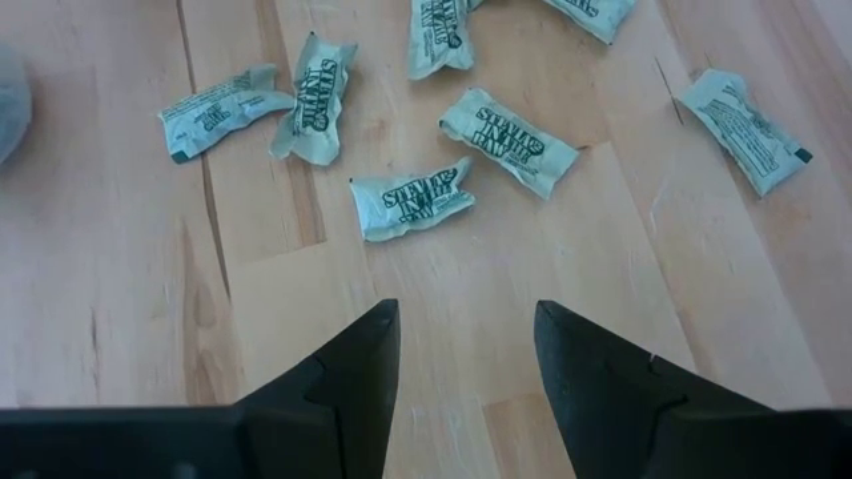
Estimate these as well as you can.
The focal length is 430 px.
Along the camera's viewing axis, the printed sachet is 17 cm out.
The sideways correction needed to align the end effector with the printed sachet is 2 cm to the left.
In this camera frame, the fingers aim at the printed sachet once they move up.
